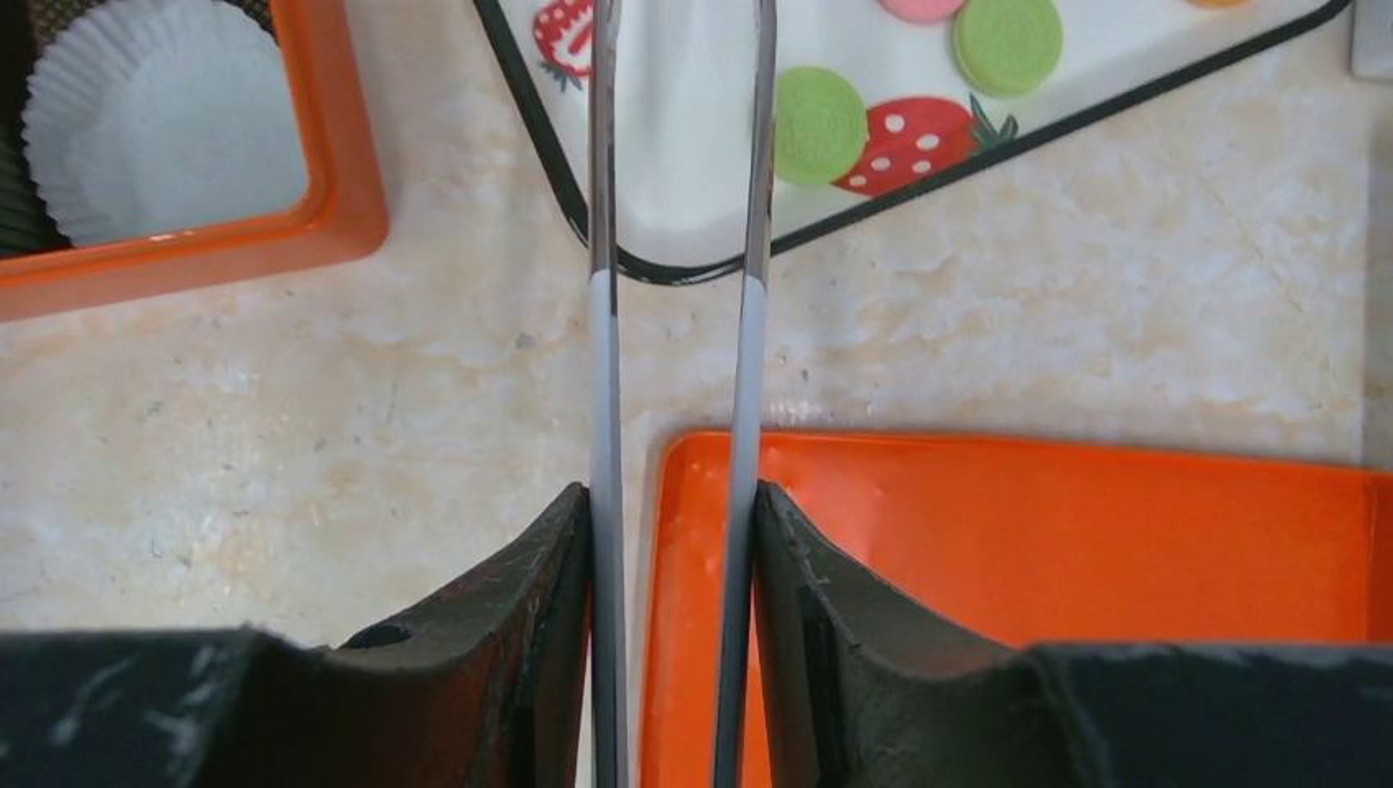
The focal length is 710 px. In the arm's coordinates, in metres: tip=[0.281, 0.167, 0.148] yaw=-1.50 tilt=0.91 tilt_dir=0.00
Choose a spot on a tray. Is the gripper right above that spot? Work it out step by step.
Tray: at (1057, 540)
Spot straight below the gripper: (655, 464)
Offset right in the image ≈ 0.168 m
Offset up in the image ≈ -0.033 m
Image right, in the arm's axes = (cos(yaw), sin(yaw)) = (cos(-1.50), sin(-1.50)) = (0.071, -0.997)
Image up, in the arm's axes = (-sin(yaw), cos(yaw)) = (0.997, 0.071)
Move = offset right × image right + offset up × image up = 0.168 × (0.071, -0.997) + (-0.033) × (0.997, 0.071) = (-0.021, -0.170) m
Goal = tip + move = (0.281, 0.167) + (-0.021, -0.170) = (0.260, -0.003) m
Distance to move = √((-0.021)² + (-0.170)²) = 0.171 m
Lined up (within 0.02 m)? 0.171 ≥ 0.02, so no
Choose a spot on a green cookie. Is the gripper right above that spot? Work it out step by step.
Green cookie: at (820, 107)
Spot straight below the gripper: (655, 464)
Offset right in the image ≈ 0.062 m
Offset up in the image ≈ 0.137 m
Image right, in the arm's axes = (cos(yaw), sin(yaw)) = (cos(-1.50), sin(-1.50)) = (0.071, -0.997)
Image up, in the arm's axes = (-sin(yaw), cos(yaw)) = (0.997, 0.071)
Move = offset right × image right + offset up × image up = 0.062 × (0.071, -0.997) + 0.137 × (0.997, 0.071) = (0.141, -0.052) m
Goal = tip + move = (0.281, 0.167) + (0.141, -0.052) = (0.422, 0.115) m
Distance to move = √(0.141² + (-0.052)²) = 0.150 m
Lined up (within 0.02 m)? 0.150 ≥ 0.02, so no
